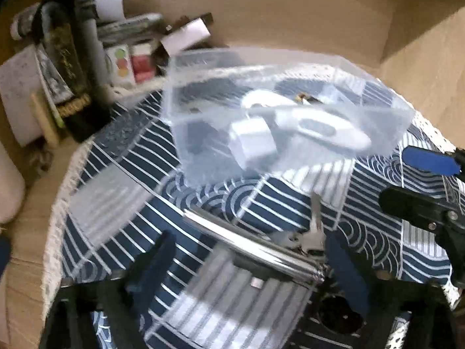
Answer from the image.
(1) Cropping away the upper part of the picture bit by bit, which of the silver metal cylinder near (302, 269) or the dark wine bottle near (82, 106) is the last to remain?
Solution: the silver metal cylinder
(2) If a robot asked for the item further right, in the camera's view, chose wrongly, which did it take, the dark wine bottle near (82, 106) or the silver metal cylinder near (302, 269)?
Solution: the dark wine bottle
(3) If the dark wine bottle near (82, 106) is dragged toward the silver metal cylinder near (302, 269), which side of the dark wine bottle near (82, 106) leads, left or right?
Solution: right
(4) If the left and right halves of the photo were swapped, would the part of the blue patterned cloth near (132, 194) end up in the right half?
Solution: yes
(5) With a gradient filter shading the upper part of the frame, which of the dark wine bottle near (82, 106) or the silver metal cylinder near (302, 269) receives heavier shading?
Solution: the dark wine bottle
